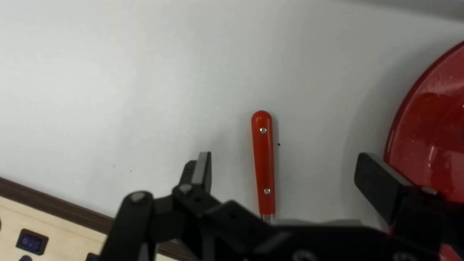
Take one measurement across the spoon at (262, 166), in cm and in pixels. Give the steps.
True span ≈ 1.6 cm
Opposite edges: (255, 167), (274, 166)
Apparent span = √((274 - 255)² + (167 - 166)²) = 19 px
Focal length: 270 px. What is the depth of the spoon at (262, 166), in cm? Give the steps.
Depth = focal length · true span / apparent span = 270 · 1.6 / 19 = 22.7 cm
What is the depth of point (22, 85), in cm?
23.3
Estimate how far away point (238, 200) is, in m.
0.24
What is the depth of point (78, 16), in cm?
23.3
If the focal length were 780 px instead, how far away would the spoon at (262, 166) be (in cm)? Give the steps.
Depth = focal length · true span / apparent span = 780 · 1.6 / 19 = 65.7 cm
